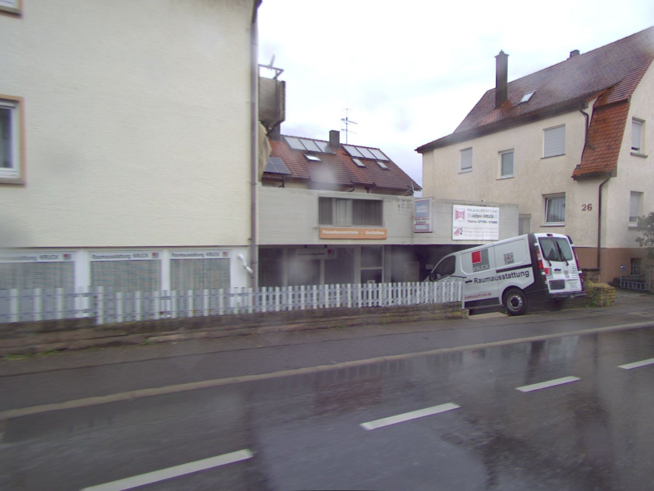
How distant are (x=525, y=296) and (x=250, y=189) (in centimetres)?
709

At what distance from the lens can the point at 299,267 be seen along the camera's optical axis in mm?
11947

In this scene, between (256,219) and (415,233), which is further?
(415,233)

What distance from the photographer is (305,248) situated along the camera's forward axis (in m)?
11.3

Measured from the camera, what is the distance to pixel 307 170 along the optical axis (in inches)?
1100

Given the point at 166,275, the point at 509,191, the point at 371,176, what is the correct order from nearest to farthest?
the point at 166,275 → the point at 509,191 → the point at 371,176

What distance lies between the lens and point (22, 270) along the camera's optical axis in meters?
7.36

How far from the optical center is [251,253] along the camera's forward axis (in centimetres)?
906

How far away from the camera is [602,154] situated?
15.1 meters

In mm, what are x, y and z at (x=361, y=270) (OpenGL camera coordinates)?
(1135, -773, -12982)

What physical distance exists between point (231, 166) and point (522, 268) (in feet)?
24.3

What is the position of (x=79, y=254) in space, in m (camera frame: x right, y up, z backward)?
(-4.62, -0.17, -7.67)

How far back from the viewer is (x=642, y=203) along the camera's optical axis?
16.4m

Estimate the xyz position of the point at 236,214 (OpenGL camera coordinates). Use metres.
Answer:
(-1.99, 0.66, -8.94)

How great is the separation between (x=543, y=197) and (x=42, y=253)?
711 inches

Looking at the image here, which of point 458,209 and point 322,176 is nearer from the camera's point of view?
point 458,209

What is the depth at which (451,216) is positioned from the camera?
39.1 feet

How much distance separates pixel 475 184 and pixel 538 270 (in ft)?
38.9

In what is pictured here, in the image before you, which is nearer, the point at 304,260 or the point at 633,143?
the point at 304,260

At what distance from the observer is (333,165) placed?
30.2 m

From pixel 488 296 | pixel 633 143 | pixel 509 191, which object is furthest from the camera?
pixel 509 191

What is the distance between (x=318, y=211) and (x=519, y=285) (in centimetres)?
536

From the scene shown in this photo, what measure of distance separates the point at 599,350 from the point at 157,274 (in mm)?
15688
